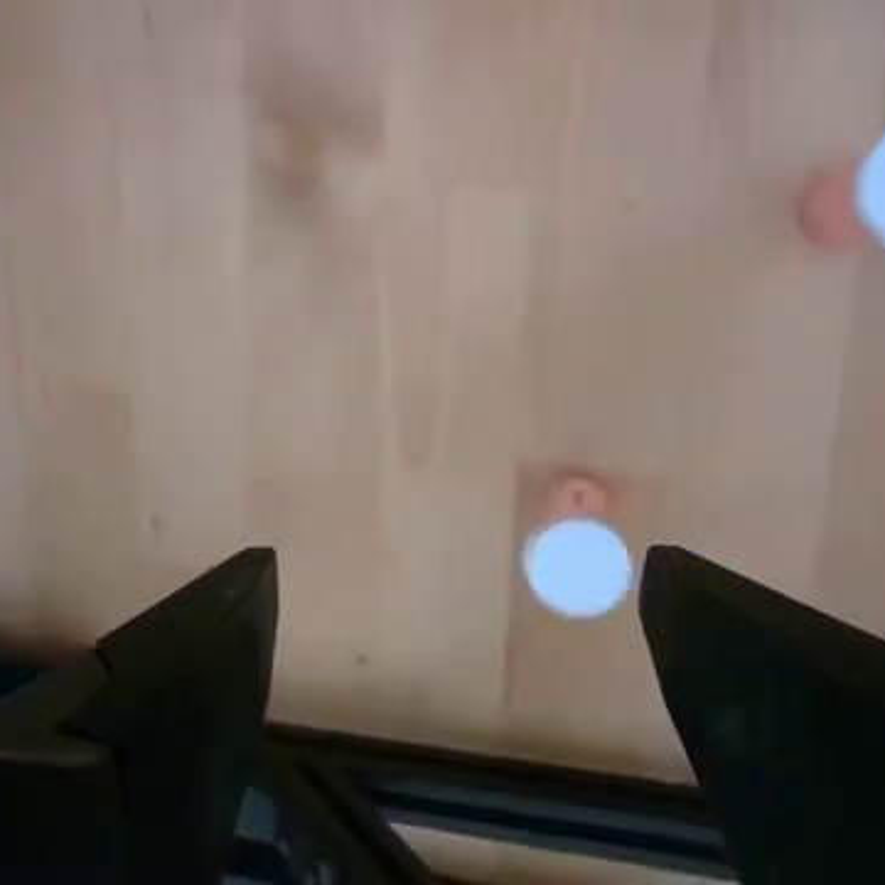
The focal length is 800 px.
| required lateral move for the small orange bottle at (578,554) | right |
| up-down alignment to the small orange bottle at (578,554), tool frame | 1.4 inches down |
